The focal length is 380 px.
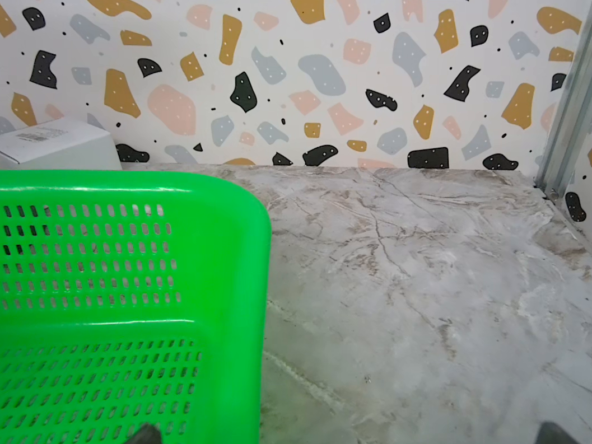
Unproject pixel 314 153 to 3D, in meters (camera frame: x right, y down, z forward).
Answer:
(0.028, -0.087, 0.514)

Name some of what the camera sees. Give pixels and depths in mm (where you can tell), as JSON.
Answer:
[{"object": "green basket", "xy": [220, 304]}, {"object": "white box", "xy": [52, 142], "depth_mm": 436}]

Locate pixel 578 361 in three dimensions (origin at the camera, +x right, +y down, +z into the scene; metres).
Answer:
(0.198, 0.092, 0.237)

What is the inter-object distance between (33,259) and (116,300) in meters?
0.05

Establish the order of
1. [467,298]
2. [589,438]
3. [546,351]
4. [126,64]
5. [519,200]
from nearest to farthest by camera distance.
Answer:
[589,438] < [546,351] < [467,298] < [519,200] < [126,64]

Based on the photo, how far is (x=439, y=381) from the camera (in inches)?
9.20

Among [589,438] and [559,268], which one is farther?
[559,268]

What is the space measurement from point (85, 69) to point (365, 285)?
0.42 m

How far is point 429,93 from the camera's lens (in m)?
0.46

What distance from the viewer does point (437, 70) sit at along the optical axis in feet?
1.46

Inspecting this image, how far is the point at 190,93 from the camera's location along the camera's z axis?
492 mm

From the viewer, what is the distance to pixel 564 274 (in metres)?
0.31

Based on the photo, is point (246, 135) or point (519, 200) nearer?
point (519, 200)

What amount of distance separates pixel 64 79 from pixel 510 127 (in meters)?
0.56

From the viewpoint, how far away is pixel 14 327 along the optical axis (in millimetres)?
280

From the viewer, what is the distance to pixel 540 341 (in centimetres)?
25.3

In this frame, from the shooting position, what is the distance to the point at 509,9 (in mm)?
403

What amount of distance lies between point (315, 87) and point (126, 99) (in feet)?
0.77
